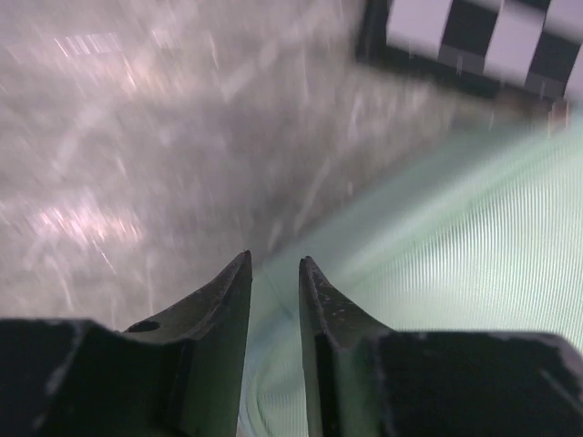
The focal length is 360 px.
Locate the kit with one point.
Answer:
(473,264)

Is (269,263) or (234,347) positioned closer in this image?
(234,347)

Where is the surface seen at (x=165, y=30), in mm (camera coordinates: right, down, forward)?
(-66, -100, 185)

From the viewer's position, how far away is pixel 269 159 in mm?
221

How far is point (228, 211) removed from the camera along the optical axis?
22.4cm

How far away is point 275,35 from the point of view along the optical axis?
20.1 centimetres

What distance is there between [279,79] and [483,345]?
201 mm

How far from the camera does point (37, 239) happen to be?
19.9 centimetres

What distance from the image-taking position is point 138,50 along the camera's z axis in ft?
0.606

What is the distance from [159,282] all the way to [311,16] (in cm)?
18.4

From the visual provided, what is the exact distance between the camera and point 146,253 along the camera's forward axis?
0.714 ft

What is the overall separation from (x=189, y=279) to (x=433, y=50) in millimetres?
207

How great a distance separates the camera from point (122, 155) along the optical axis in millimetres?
198

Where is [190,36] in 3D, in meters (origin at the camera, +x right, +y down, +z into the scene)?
(-0.053, -0.099, 0.189)

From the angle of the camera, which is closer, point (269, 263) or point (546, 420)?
point (546, 420)

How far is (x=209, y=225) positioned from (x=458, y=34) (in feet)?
0.624

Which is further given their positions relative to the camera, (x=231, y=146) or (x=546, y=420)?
(x=231, y=146)

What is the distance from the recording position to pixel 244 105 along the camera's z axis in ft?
0.681
